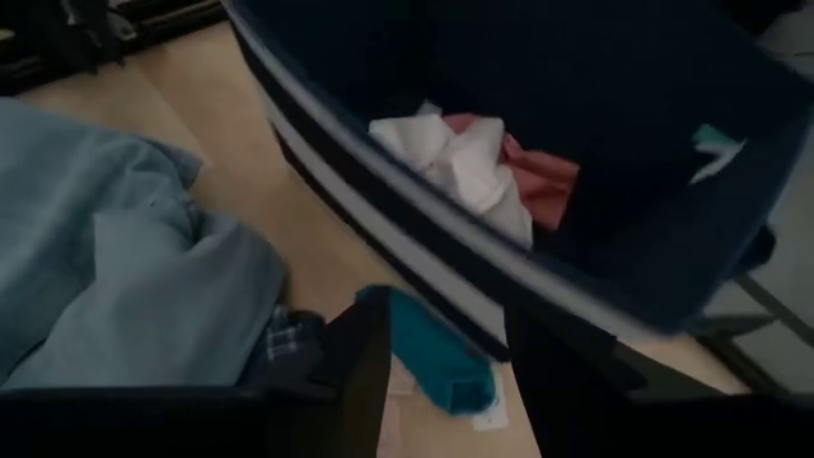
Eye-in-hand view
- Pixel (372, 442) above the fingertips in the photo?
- nope
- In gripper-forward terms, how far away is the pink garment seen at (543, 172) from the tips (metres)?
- roughly 0.382 m
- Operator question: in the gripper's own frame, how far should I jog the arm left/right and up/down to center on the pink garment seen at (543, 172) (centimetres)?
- 14.7 cm right, 5.0 cm down
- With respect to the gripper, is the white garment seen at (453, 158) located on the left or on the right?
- right
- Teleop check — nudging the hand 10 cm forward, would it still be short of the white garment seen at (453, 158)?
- yep
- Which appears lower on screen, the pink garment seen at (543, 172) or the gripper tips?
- the gripper tips
